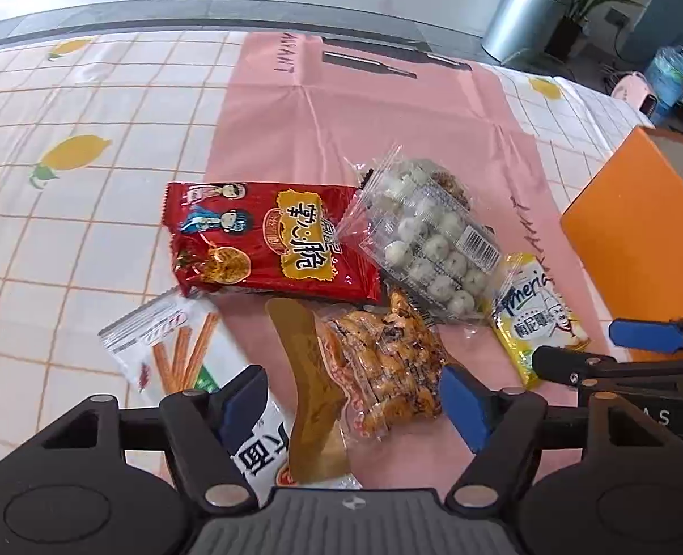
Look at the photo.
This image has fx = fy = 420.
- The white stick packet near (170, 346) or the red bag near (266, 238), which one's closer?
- The white stick packet.
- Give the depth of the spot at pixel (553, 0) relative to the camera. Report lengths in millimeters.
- 1189 millimeters.
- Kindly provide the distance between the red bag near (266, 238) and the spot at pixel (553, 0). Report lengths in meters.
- 1.625 meters.
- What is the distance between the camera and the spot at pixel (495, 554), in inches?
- 1.8 inches.
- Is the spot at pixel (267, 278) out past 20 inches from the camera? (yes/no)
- No.
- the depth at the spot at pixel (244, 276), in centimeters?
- 21.1 centimeters.
